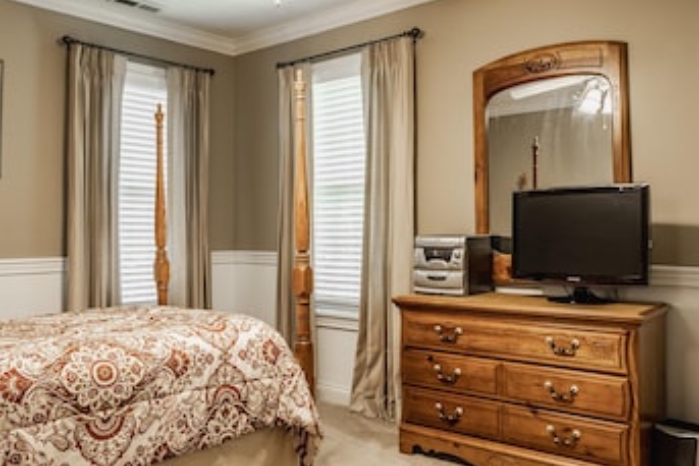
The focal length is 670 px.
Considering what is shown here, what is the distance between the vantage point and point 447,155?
4035 millimetres

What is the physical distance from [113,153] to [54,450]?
2.53m

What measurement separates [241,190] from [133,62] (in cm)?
123

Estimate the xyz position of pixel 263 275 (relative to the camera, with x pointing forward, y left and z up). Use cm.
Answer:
(496, 65, -32)

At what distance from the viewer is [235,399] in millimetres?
2635

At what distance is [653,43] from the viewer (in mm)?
3304

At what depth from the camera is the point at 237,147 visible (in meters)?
5.14

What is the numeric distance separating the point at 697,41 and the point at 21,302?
3783 millimetres

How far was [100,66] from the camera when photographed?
418 centimetres

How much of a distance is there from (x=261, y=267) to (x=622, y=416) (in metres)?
2.83

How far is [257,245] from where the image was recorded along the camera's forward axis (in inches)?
199

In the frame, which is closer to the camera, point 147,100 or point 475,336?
point 475,336

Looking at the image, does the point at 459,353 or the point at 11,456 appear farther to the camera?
the point at 459,353

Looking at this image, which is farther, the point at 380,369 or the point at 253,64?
the point at 253,64

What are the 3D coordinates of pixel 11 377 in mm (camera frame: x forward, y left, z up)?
(1981, 1034, -442)

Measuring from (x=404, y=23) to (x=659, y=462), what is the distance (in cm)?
281

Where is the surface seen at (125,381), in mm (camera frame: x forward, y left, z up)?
(2254, 773, -511)

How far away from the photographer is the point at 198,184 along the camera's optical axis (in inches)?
187

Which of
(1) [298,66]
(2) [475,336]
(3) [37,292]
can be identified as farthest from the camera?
(1) [298,66]

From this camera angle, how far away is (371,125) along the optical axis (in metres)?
4.26

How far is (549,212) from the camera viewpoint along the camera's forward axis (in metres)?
3.33

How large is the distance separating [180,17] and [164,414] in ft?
10.1

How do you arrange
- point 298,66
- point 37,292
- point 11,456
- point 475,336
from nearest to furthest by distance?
point 11,456 → point 475,336 → point 37,292 → point 298,66
